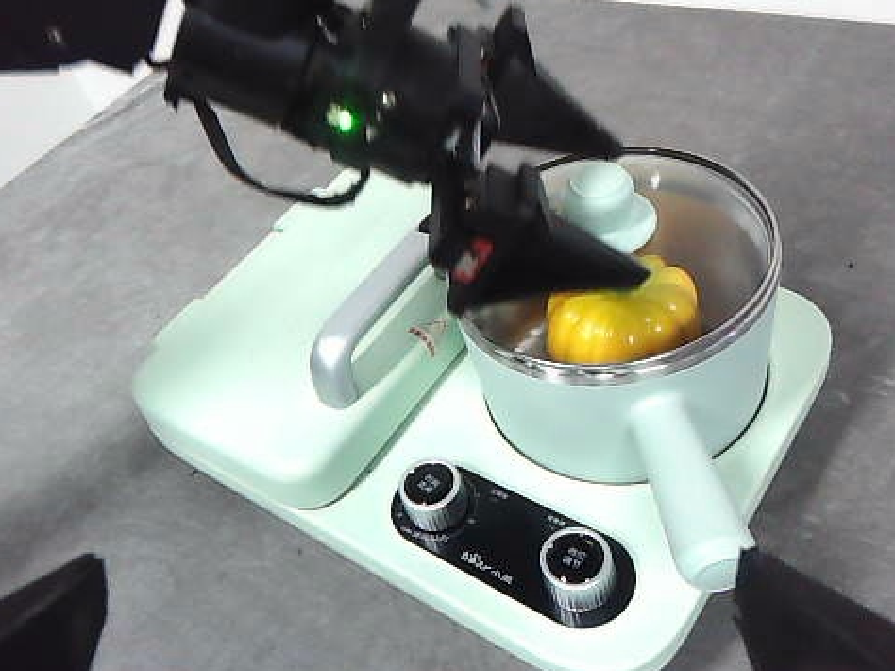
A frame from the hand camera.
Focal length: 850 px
The side offset from the fingertips to the steamer seen at (612,420) works out to 89mm to the right.
Along the tool axis, the yellow-orange pumpkin seen at (622,320) sits beyond the tool tip by 312mm.
The fingertips would draw even with the steamer seen at (612,420) after a forward move of 254mm.
The yellow-orange pumpkin seen at (622,320) lies to the gripper's right.
